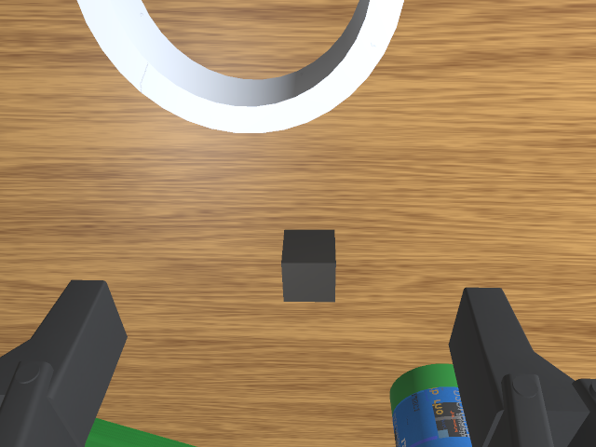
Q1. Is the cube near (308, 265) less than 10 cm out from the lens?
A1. No.

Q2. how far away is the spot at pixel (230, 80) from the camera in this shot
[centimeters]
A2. 17.9

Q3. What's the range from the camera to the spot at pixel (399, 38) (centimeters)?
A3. 17.2

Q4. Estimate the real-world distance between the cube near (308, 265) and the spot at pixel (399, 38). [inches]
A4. 3.7

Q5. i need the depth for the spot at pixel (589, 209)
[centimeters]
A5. 21.1

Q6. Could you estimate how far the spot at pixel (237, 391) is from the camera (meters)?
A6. 0.297

